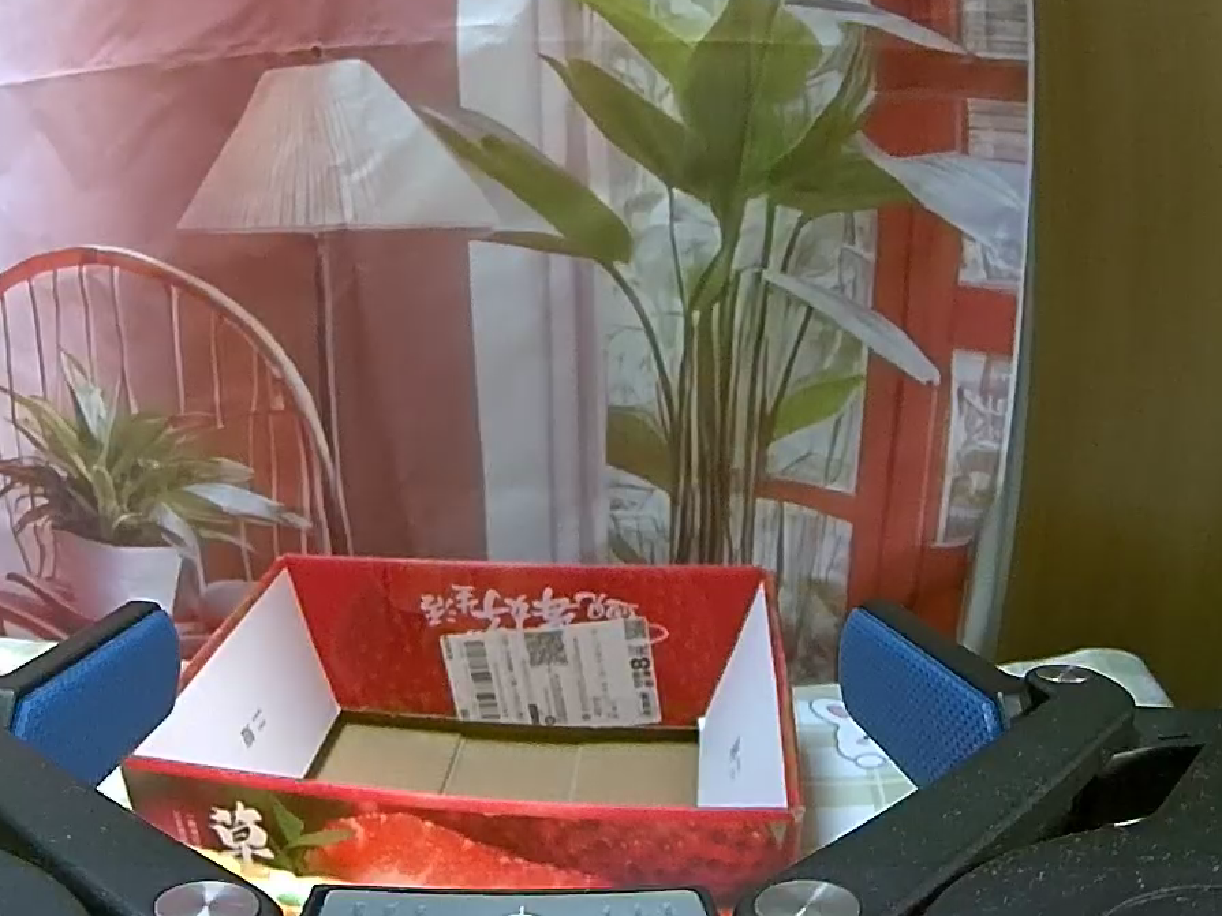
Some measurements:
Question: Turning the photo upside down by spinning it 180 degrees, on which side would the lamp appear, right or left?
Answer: right

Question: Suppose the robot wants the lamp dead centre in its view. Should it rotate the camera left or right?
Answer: left

